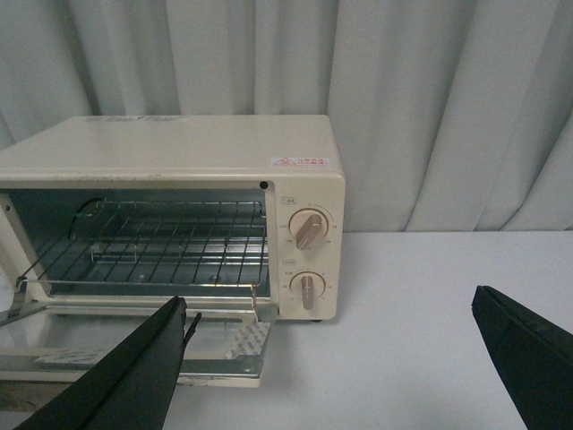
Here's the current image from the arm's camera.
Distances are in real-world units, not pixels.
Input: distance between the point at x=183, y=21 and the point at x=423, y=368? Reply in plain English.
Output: Roughly 0.479 meters.
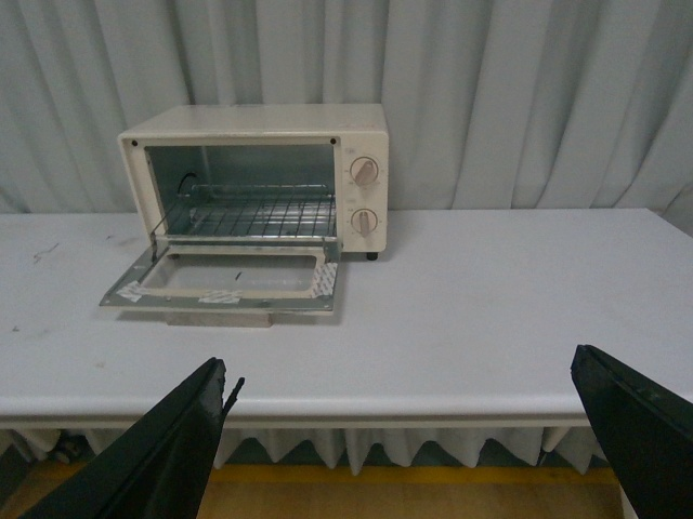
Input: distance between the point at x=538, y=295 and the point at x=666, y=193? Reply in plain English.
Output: Roughly 0.406 meters.
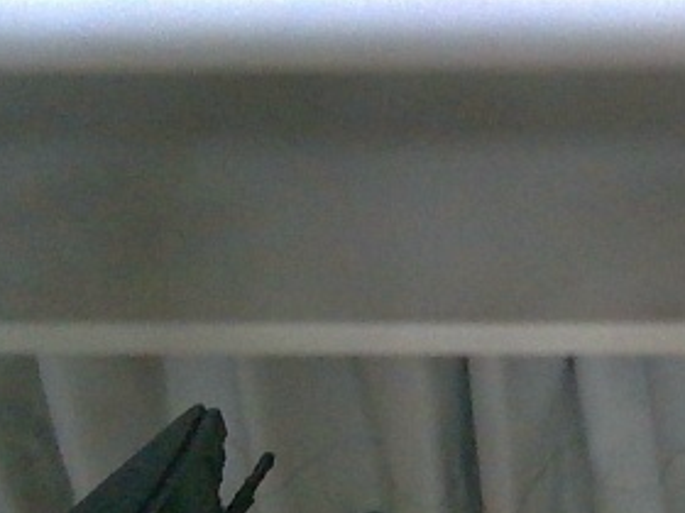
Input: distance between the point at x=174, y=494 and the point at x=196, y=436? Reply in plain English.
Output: Roughly 0.008 meters.
